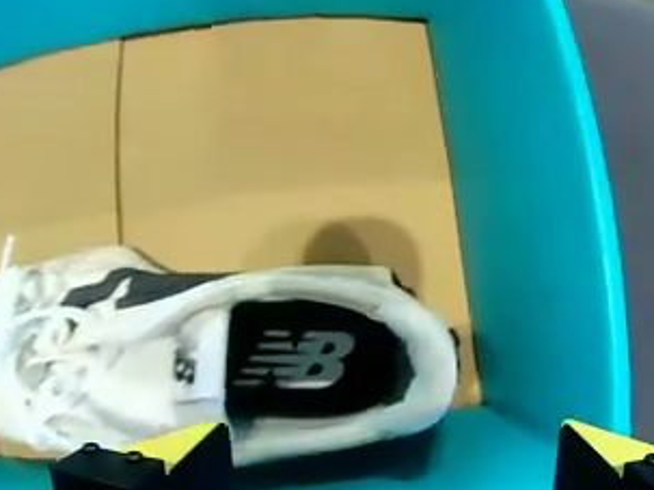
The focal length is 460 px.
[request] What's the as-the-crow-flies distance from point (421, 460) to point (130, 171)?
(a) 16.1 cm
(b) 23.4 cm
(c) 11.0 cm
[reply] b
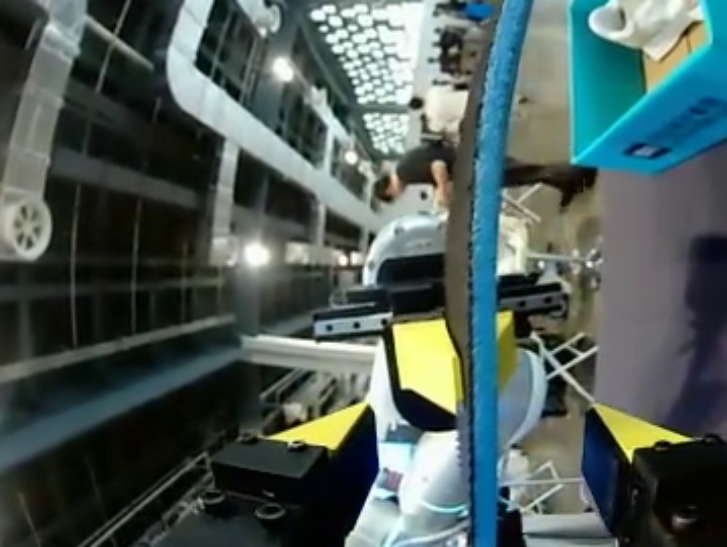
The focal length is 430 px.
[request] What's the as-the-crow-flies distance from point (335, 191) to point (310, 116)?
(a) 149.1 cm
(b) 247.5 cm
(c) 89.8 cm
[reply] a
